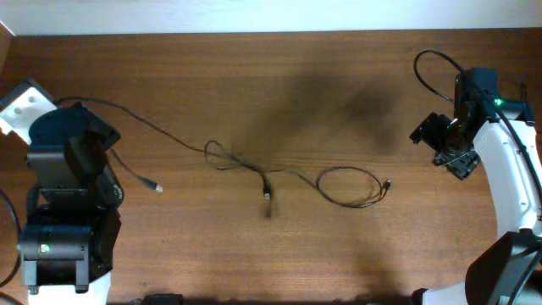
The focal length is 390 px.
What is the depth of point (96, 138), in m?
0.410
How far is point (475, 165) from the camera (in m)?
0.735
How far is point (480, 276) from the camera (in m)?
0.469
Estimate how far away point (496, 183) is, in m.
0.505
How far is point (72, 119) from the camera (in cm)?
39.2
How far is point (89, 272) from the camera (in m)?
0.374
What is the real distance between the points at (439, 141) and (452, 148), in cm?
3.9
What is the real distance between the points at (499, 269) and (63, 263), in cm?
46.0
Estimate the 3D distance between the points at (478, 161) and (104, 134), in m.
0.663
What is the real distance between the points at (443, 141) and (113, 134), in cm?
55.4
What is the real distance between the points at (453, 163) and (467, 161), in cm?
2.5
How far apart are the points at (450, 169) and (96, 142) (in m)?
0.619
